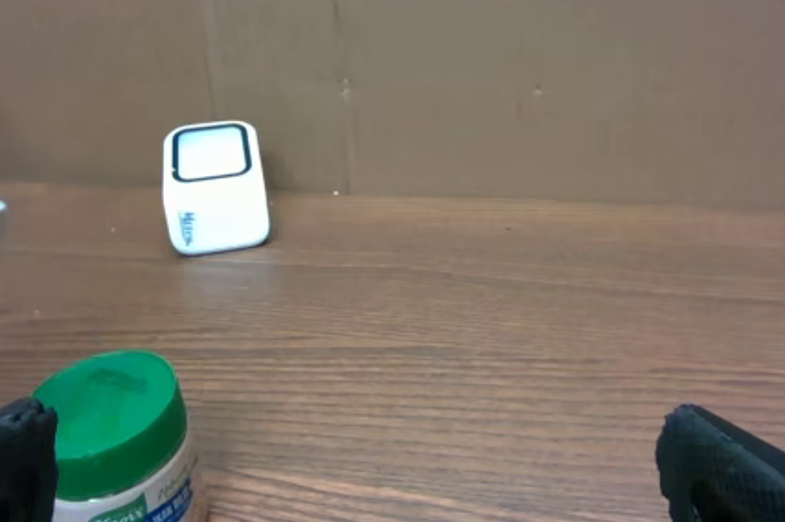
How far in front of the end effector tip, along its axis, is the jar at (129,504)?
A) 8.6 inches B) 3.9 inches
B
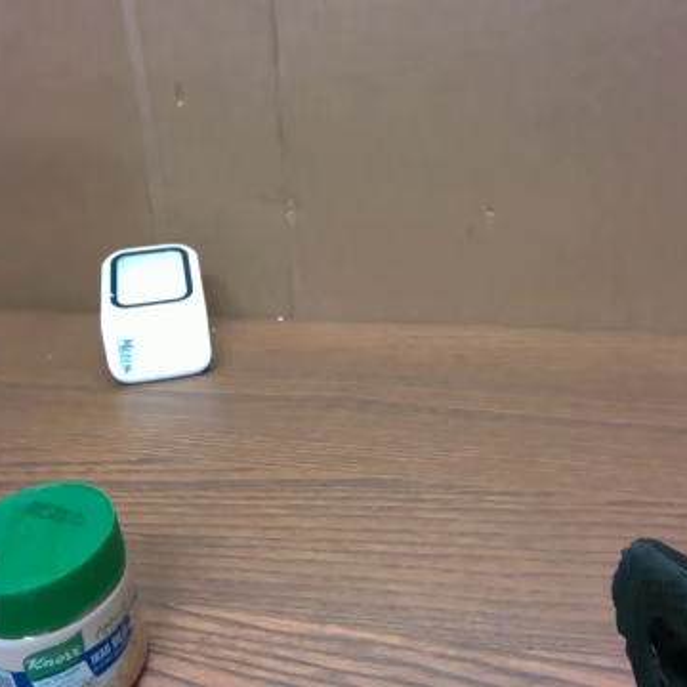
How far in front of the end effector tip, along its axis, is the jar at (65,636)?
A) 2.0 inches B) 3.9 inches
B
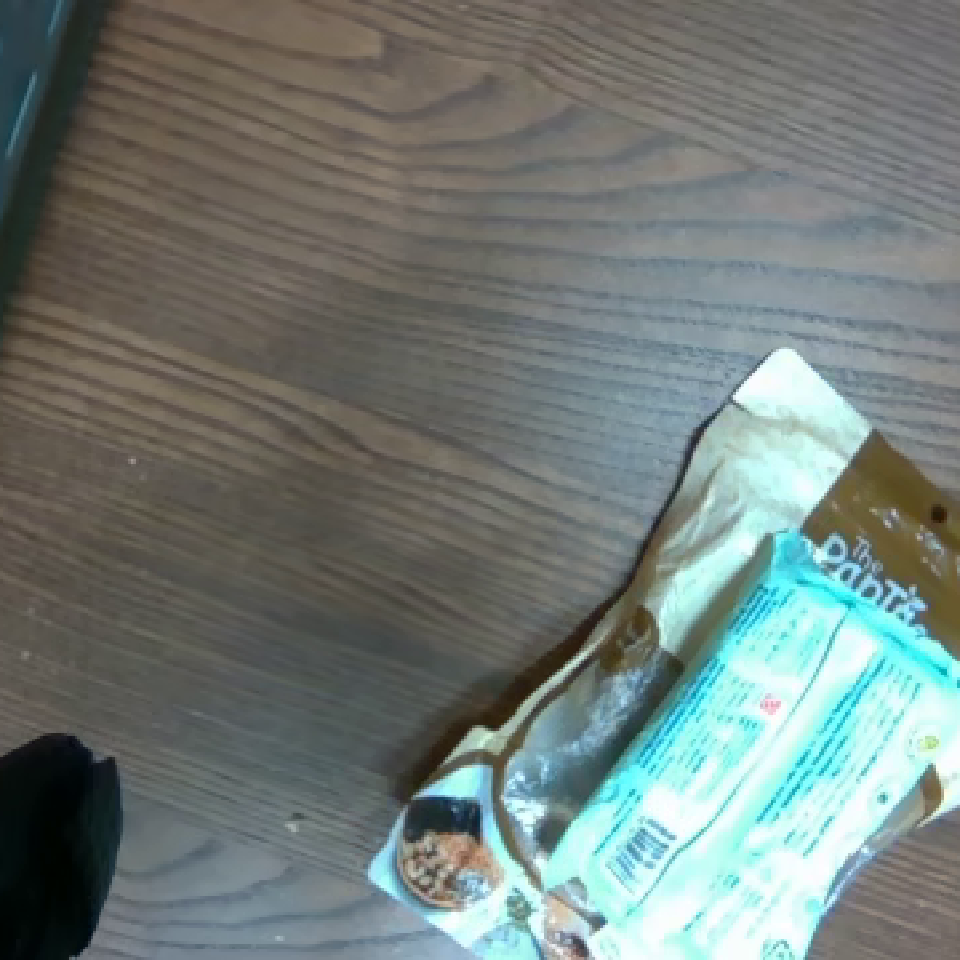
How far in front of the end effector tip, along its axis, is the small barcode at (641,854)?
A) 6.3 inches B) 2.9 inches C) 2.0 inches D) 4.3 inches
D
